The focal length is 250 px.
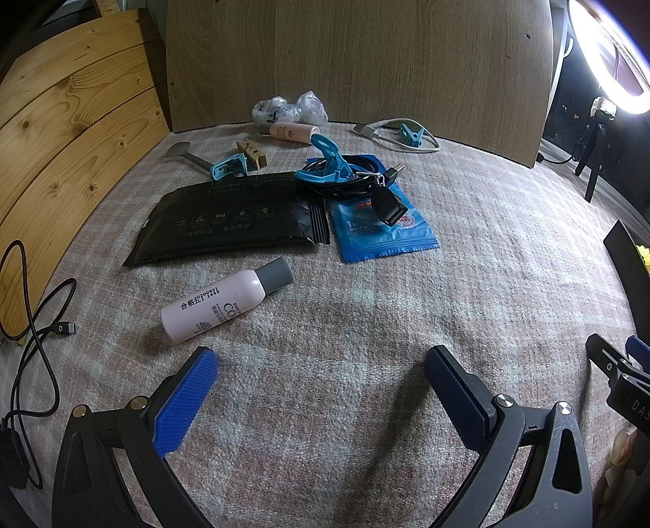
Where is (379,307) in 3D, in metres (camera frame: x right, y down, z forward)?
(0.034, 0.020, 0.140)

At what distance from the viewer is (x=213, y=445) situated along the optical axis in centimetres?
9.4

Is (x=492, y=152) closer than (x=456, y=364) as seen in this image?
No

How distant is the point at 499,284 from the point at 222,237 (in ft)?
0.638

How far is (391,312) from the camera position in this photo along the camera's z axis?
0.139 m

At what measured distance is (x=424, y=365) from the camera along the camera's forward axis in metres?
0.118

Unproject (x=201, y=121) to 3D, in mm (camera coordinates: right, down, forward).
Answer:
(-183, -233, 303)

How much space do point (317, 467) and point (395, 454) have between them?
0.121ft

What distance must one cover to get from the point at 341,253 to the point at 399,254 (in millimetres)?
39

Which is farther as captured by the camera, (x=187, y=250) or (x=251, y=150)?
(x=251, y=150)

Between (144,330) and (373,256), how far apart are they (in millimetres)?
157

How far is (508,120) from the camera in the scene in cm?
20.6

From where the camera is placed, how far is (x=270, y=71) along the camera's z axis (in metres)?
0.251

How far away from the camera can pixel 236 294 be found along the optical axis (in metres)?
0.118

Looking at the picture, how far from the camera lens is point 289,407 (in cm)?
10.8

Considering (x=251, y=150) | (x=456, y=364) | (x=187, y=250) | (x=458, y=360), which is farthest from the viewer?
(x=251, y=150)

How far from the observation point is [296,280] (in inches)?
5.92

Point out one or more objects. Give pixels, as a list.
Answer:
- black wipes pack (228, 215)
